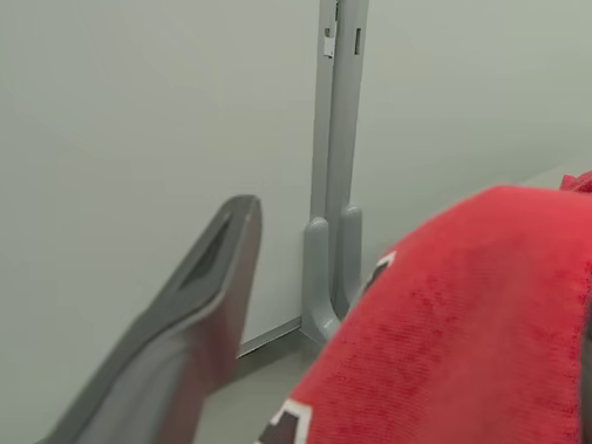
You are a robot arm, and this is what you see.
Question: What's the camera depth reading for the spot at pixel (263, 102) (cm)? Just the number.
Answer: 67.5

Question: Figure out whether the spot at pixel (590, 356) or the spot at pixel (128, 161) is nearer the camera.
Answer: spot at pixel (590, 356)

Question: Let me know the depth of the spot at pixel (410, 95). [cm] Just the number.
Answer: 83.6

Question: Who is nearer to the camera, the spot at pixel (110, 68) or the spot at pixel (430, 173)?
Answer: spot at pixel (110, 68)

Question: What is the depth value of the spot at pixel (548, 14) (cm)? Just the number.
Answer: 98.9

